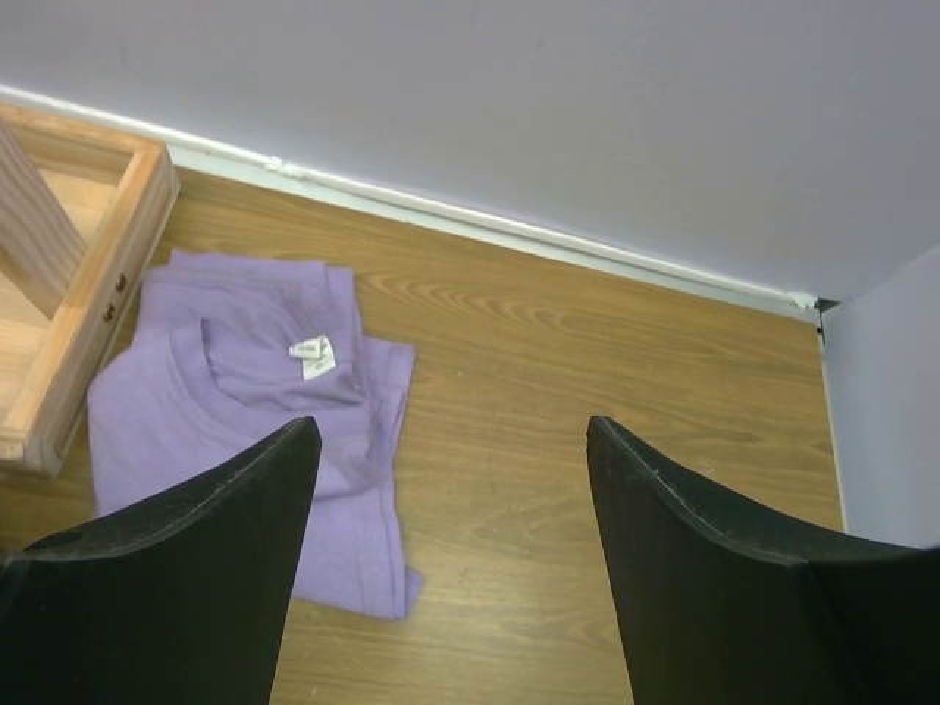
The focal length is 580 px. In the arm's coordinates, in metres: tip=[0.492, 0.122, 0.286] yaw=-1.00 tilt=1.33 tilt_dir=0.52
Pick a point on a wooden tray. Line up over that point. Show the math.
Wooden tray: at (119, 169)
Spot straight below the gripper: (380, 554)
Error right in the picture ≈ -0.211 m
Error up in the picture ≈ 0.262 m
Picture right, in the arm's axes = (cos(yaw), sin(yaw)) = (cos(-1.00), sin(-1.00)) = (0.540, -0.841)
Picture up, in the arm's axes = (-sin(yaw), cos(yaw)) = (0.841, 0.540)
Move = error right × picture right + error up × picture up = -0.211 × (0.540, -0.841) + 0.262 × (0.841, 0.540) = (0.106, 0.319) m
Goal = tip + move = (0.492, 0.122) + (0.106, 0.319) = (0.598, 0.441) m
Length of the move = √(0.106² + 0.319²) = 0.336 m
Lined up to begin with (within 0.02 m)? 0.336 ≥ 0.02, so no
